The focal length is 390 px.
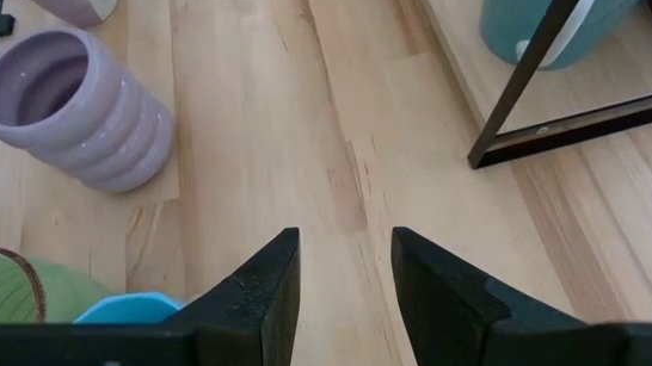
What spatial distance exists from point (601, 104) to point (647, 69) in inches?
1.58

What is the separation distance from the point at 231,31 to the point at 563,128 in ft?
0.953

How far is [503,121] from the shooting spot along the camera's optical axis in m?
0.226

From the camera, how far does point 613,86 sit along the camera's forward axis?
9.87 inches

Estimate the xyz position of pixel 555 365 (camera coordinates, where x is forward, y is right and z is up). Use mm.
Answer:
(47, 27, -22)

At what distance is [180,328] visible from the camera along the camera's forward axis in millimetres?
35

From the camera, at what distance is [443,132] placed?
30.3 centimetres

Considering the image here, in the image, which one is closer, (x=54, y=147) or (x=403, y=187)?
(x=54, y=147)

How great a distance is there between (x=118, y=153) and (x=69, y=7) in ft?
0.667

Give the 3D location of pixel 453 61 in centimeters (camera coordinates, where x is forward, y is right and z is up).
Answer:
(27.9, 9.1, 8.7)

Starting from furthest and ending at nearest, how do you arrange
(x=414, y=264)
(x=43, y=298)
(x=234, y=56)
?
(x=234, y=56)
(x=43, y=298)
(x=414, y=264)

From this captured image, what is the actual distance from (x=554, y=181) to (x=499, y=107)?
96 mm

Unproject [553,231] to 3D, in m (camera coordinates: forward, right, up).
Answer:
(0.267, 0.154, -0.033)

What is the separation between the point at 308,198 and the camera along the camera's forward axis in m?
0.295

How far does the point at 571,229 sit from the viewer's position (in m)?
0.266

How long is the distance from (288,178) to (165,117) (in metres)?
0.112

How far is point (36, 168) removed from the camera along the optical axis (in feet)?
1.096

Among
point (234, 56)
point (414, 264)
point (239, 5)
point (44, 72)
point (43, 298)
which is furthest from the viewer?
point (239, 5)

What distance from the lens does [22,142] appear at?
0.224m

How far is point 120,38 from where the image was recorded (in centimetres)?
38.0

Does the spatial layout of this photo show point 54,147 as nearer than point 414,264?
No

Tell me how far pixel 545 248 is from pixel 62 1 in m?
0.456

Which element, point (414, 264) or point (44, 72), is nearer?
point (414, 264)
